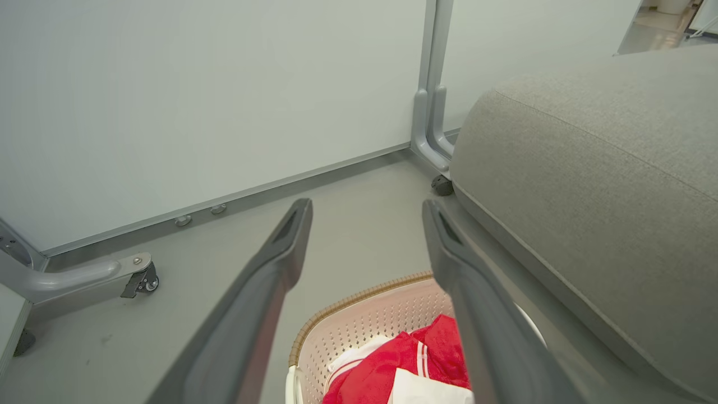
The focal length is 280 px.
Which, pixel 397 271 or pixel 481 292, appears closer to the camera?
pixel 481 292

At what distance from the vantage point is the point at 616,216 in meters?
0.343

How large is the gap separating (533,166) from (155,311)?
749mm

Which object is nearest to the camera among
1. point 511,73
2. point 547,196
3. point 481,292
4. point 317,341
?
point 481,292

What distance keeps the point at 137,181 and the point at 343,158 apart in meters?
0.475

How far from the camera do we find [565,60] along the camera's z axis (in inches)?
37.72

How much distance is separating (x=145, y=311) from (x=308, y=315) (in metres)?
0.336

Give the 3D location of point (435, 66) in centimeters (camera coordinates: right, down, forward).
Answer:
(20.4, -34.3, 73.3)

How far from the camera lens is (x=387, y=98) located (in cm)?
72.5

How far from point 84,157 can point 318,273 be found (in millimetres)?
502

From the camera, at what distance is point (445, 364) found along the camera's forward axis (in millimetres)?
401

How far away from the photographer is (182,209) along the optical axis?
0.645 m

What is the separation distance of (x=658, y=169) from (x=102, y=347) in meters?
0.915

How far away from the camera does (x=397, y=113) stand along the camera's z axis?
76.6 cm

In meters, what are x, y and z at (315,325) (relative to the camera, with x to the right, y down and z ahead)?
(-0.058, 0.174, 0.360)

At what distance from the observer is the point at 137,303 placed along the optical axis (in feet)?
1.799

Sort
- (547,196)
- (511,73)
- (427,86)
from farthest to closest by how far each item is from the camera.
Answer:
1. (511,73)
2. (427,86)
3. (547,196)

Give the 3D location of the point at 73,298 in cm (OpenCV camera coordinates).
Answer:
(-58.7, 21.5, 53.0)

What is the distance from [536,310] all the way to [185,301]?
0.694 m

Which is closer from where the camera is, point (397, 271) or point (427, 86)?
point (397, 271)

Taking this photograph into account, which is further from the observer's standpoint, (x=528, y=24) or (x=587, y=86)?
(x=528, y=24)

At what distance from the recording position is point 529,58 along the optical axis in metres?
0.873

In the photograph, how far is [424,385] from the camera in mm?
351
